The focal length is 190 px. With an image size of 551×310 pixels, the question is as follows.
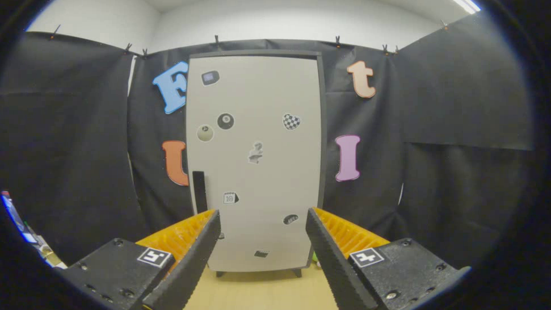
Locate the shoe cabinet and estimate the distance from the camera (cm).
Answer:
(254, 160), 48.5 cm

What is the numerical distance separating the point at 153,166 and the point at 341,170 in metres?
1.23

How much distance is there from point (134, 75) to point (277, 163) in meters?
1.32

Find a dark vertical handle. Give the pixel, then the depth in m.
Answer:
(199, 191), 0.459 m

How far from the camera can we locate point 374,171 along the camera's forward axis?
3.592 ft

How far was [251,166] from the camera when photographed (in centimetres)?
48.7

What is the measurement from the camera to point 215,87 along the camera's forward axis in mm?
449

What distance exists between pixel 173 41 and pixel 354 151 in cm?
171.3

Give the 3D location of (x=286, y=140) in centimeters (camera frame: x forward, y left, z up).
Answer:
(48.2, -3.0, 4.3)

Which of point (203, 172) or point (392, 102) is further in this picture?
point (392, 102)

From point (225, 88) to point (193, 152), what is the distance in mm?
218

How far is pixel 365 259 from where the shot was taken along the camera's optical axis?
0.07 meters

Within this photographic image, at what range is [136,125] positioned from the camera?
38.88 inches

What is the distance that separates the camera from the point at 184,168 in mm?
1043

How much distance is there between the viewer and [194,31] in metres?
1.10

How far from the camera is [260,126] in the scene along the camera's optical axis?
473mm

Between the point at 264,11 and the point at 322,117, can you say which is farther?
the point at 264,11

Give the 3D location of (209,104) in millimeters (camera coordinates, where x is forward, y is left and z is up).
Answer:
(455, 174, 152)

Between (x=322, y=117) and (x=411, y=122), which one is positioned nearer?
(x=322, y=117)

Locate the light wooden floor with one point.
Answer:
(260, 296)
